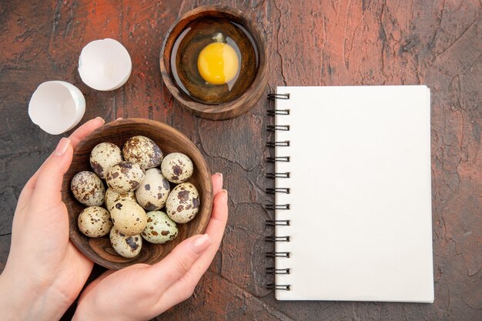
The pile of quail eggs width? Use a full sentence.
A grasp on the pile of quail eggs requires a jaw opening of about 3.8 inches.
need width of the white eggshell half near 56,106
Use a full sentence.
The breadth of the white eggshell half near 56,106 is about 1.9 inches.
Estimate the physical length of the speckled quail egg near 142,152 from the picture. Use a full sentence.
At its longest, the speckled quail egg near 142,152 measures roughly 1.3 inches.
